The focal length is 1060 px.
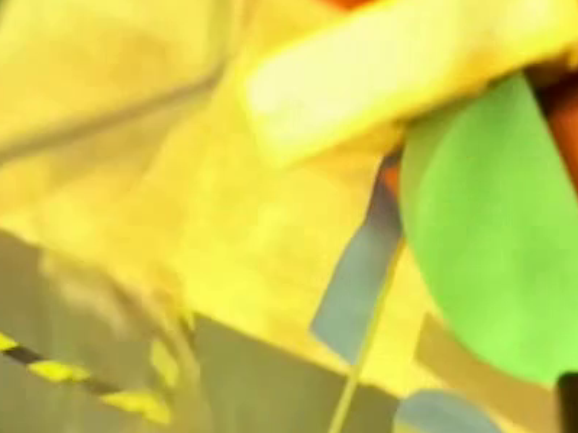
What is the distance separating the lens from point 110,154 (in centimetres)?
44.3

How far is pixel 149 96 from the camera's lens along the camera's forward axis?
42.1cm

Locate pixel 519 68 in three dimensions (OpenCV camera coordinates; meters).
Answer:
(0.046, -0.030, 0.213)

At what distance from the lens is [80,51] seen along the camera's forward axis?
1.383ft

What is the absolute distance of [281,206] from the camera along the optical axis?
1.387 ft

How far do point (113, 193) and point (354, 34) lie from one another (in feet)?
0.833

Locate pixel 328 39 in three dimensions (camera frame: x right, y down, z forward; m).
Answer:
(0.008, -0.034, 0.216)

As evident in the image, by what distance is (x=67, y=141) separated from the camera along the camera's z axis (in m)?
0.447

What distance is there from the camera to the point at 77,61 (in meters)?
0.425

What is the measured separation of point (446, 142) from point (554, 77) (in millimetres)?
30

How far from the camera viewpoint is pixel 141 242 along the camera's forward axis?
1.515 ft

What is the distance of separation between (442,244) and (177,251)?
23.6 centimetres

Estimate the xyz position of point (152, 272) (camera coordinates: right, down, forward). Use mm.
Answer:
(-55, 24, 467)

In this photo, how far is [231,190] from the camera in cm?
42.9

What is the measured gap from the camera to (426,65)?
21.2 centimetres
